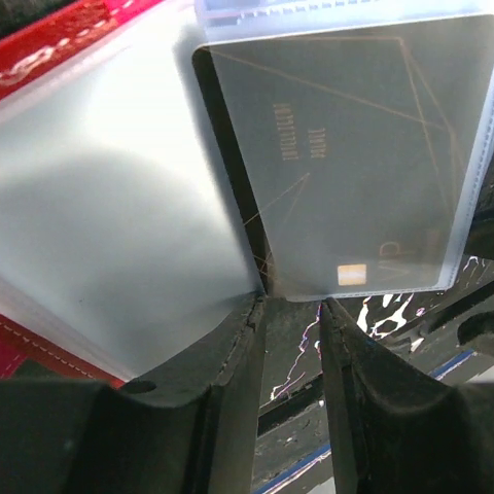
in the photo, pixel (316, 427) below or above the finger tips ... below
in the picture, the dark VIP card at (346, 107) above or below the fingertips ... above
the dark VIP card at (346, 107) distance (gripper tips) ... 7.8 centimetres
